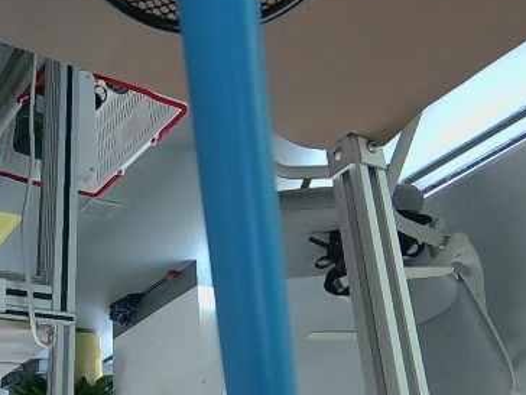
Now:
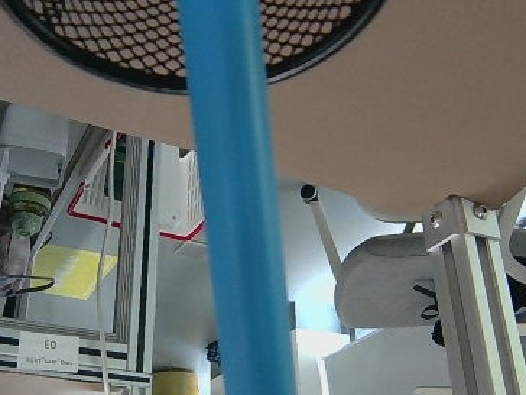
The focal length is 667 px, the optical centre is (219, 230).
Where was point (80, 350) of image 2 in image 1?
[7, 291]
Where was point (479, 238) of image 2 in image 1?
[370, 168]
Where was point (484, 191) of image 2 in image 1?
[376, 130]
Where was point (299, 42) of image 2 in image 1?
[266, 1]
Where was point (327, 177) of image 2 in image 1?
hidden
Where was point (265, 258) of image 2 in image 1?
moved
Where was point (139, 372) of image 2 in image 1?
[63, 311]
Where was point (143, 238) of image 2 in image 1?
[64, 186]
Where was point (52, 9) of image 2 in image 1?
out of view
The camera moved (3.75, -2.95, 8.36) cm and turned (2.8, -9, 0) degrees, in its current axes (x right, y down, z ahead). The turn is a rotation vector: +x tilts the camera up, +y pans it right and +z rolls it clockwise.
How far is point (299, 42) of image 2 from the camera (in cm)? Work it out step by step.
Match in image 1: (266, 1)
Lens distortion: small
Without the rotation = (266, 1) rotated by (-2.8, 9, 0) degrees = (372, 32)
Disparity in x = 372 - 299 = 73 px
Pixels from centre = 372 - 219 = 153 px
Depth = (focal length * move right - pixels from centre * move ahead) / disparity = (667 * 3.75 - 153 * 8.36) / 73 = (2501.25 - 1279.08) / 73 = 1222.17 / 73 = 16.7 cm
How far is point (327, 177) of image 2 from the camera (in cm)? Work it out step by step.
Match in image 1: hidden, so can't triangulate
Depth ~ 40.1 cm
